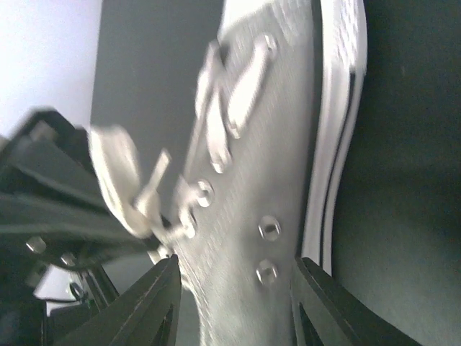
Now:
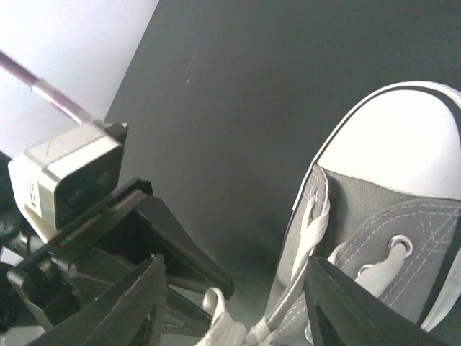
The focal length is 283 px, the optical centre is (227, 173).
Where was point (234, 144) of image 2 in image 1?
[175, 96]
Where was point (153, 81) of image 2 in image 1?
[110, 91]
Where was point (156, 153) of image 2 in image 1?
hidden
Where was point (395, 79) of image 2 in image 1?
out of view
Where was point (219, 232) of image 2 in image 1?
hidden
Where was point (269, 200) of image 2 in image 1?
hidden
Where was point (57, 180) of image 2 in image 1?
out of view
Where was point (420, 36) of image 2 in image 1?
out of view
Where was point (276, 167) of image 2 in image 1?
hidden
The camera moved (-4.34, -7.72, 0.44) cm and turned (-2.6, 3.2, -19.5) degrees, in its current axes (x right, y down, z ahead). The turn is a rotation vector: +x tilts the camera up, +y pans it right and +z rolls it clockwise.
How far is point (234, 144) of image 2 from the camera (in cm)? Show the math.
Same point in image 1: (175, 96)
Lens distortion: small
Corrected for the turn = (175, 96) rotated by (2.6, -3.2, 19.5) degrees = (190, 65)
Parallax in y = 65 − 144 = -79 px
Pixels from centre = 65 − 173 = -108 px
Depth = (focal length × move down − pixels from centre × move ahead) ÷ parallax = (283 × (-7.72) − (-108) × 0.44) ÷ (-79) = (-2184.76 − (-47.52)) ÷ (-79) = -2137.24 ÷ (-79) = 27.1 cm
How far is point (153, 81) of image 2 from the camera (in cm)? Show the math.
Same point in image 1: (110, 91)
Lens distortion: small
Corrected for the turn = (110, 91) rotated by (2.6, -3.2, 19.5) degrees = (127, 36)
Parallax in y = 36 − 81 = -45 px
Pixels from centre = 36 − 173 = -137 px
Depth = (focal length × move down − pixels from centre × move ahead) ÷ parallax = (283 × (-7.72) − (-137) × 0.44) ÷ (-45) = (-2184.76 − (-60.28)) ÷ (-45) = -2124.48 ÷ (-45) = 47.2 cm
